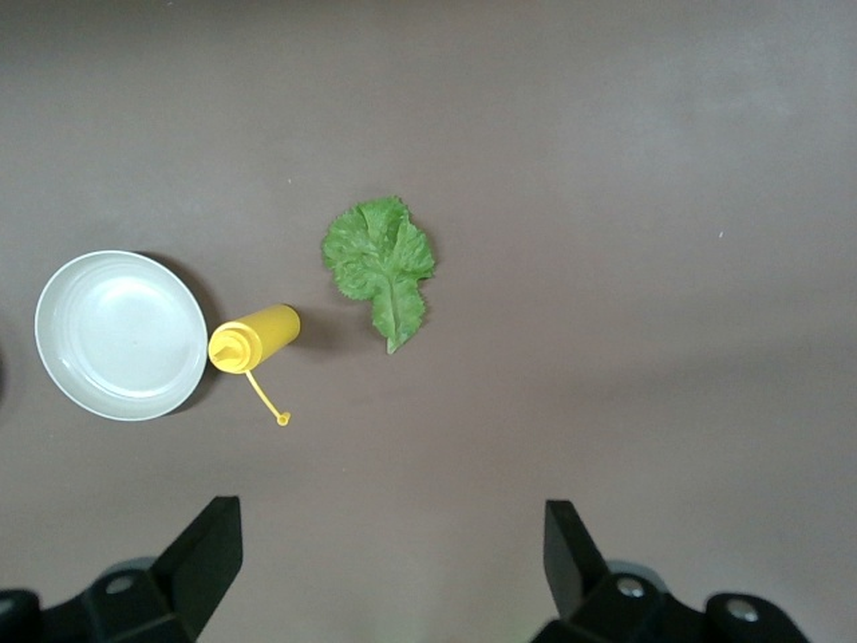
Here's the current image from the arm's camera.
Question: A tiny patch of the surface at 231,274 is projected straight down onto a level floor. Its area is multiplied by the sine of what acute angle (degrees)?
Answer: 90

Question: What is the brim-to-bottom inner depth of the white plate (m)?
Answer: 0.013

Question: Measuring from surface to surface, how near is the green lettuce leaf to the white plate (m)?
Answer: 0.160

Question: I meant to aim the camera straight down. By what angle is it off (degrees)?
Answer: 11

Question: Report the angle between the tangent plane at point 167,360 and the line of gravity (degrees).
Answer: 89

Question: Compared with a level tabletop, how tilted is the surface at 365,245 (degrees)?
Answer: 5

